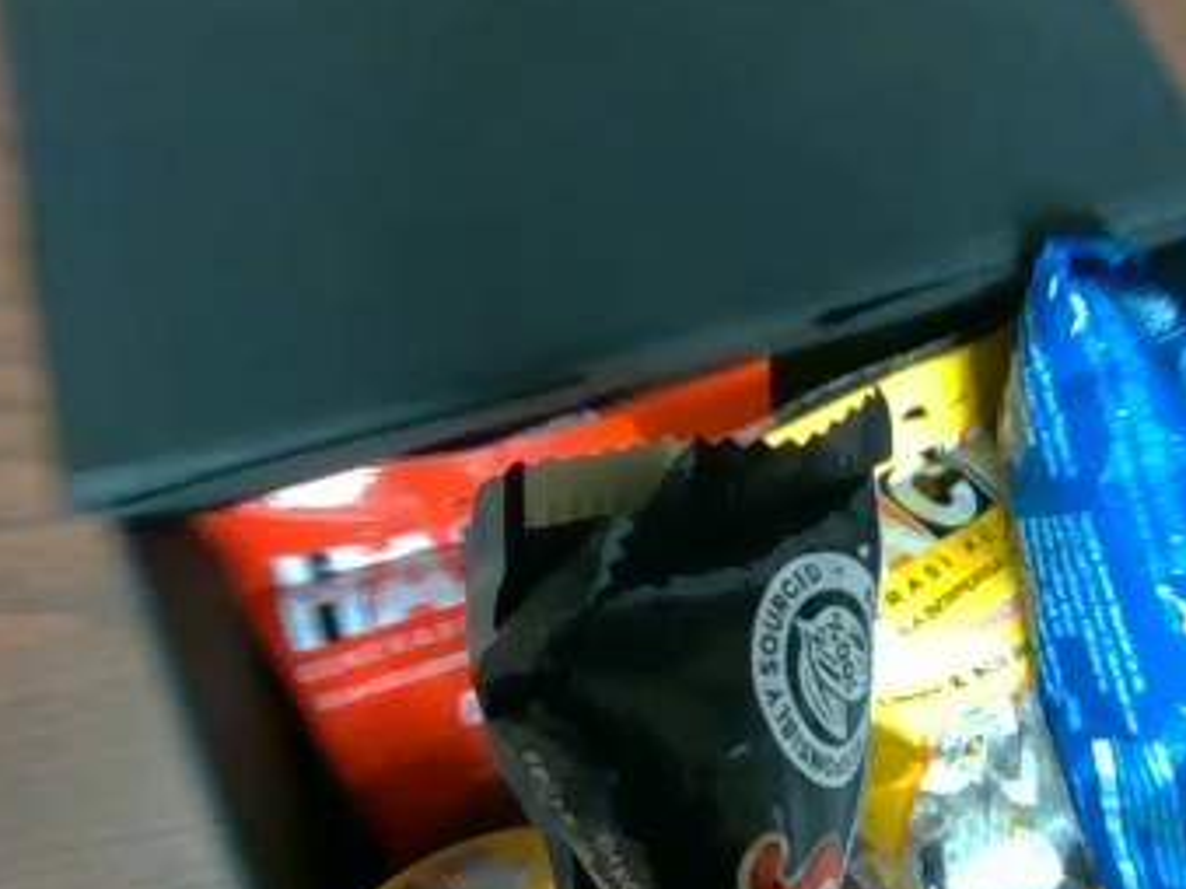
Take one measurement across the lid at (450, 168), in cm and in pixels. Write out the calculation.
True size ~ 19.6 cm
Edge pixels: (31, 222), (1166, 78)
Apparent size = sqrt((1166 - 31)**2 + (222 - 78)**2) = 1144 px
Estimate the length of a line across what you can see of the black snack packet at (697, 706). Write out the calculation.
True size ~ 2.6 cm
Edge pixels: (482, 693), (869, 717)
Apparent size = sqrt((869 - 482)**2 + (717 - 693)**2) = 388 px
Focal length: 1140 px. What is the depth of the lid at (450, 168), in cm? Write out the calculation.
Depth = focal length * true size / apparent size = 1140 * 19.6 / 1144 = 19.5 cm
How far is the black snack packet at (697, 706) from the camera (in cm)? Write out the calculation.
Depth = focal length * true size / apparent size = 1140 * 2.6 / 388 = 7.6 cm
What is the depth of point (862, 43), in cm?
20.6
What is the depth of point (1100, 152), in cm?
20.0
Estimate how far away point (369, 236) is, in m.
0.185
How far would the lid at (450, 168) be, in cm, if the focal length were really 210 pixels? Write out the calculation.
Depth = focal length * true size / apparent size = 210 * 19.6 / 1144 = 3.6 cm
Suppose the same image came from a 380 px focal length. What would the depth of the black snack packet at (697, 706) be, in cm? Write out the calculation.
Depth = focal length * true size / apparent size = 380 * 2.6 / 388 = 2.5 cm
